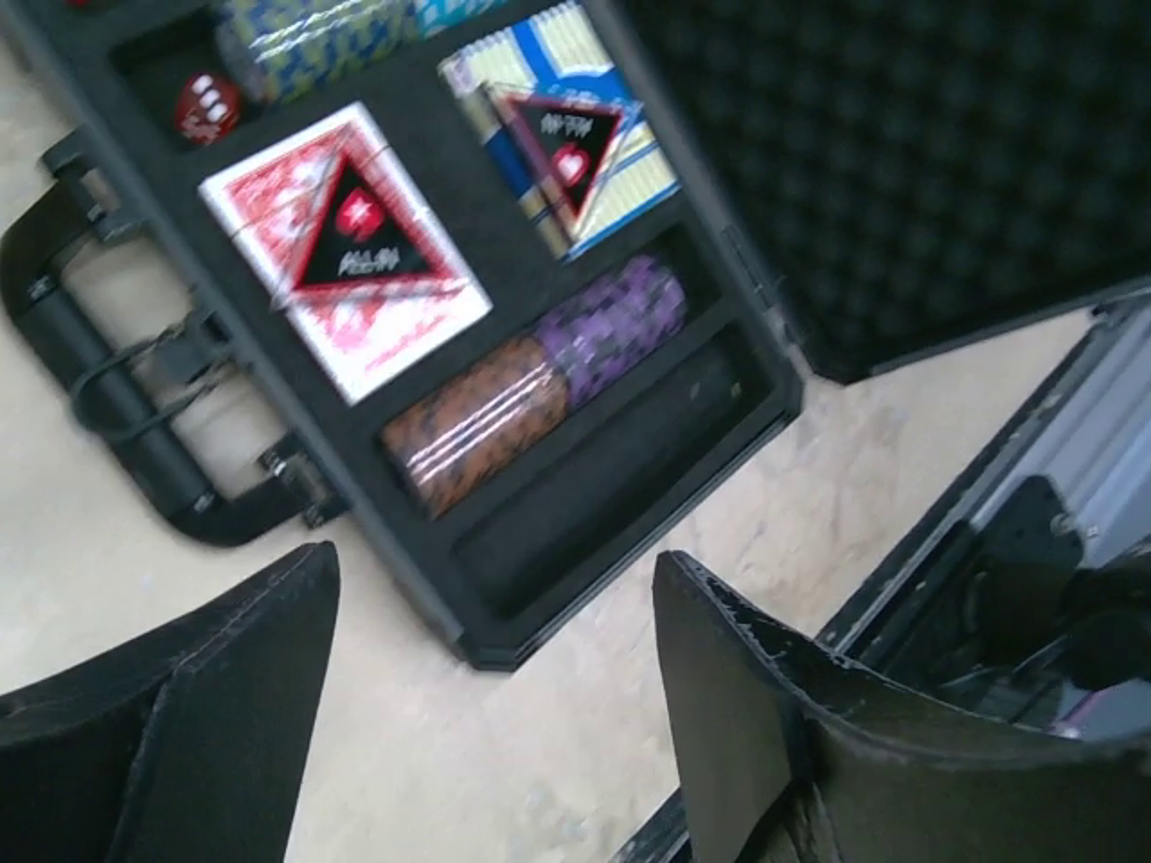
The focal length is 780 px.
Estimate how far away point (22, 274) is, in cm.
26.9
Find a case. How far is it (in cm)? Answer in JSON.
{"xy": [964, 162], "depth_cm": 28.6}
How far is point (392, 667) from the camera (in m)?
0.337
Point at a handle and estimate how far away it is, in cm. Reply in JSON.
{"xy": [218, 520], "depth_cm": 28.9}
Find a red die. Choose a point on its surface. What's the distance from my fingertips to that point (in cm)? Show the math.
Where the fingertips would meet: pixel (494, 563), depth ≈ 14.8 cm
Red die: pixel (207, 108), depth ≈ 27.3 cm
Forward = object depth - fingertip depth = 27.3 - 14.8 = 12.5 cm
Right of the fingertips ≈ -10.8 cm
Down from the fingertips ≈ -14.0 cm
Distance = √(forward² + right² + down²) = √(12.5² + (-10.8)² + (-14.0)²) = 21.7 cm
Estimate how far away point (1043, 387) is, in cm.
53.7
